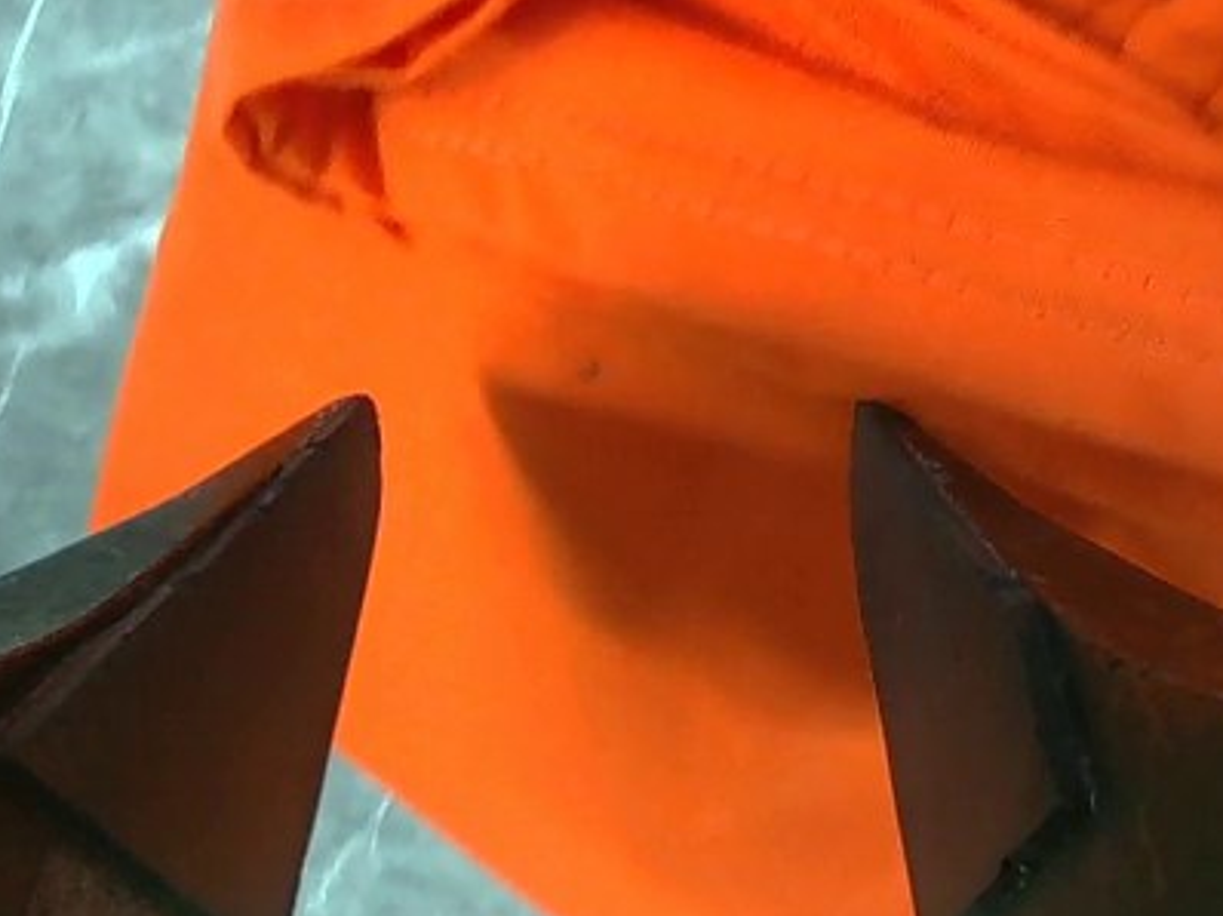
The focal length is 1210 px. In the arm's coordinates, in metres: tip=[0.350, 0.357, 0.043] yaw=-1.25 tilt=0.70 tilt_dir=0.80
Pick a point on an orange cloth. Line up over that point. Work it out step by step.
Orange cloth: at (877, 29)
Going straight down, the gripper lands at: (622, 420)
Error right in the picture ≈ 0.031 m
Error up in the picture ≈ 0.050 m
Picture right, in the arm's axes = (cos(yaw), sin(yaw)) = (cos(-1.25), sin(-1.25)) = (0.315, -0.949)
Picture up, in the arm's axes = (-sin(yaw), cos(yaw)) = (0.949, 0.315)
Move = error right × picture right + error up × picture up = 0.031 × (0.315, -0.949) + 0.050 × (0.949, 0.315) = (0.057, -0.014) m
Goal = tip + move = (0.350, 0.357) + (0.057, -0.014) = (0.407, 0.343) m
Distance to move = √(0.057² + (-0.014)²) = 0.059 m
Lined up before moving (within 0.02 m)? 0.059 ≥ 0.02, so no
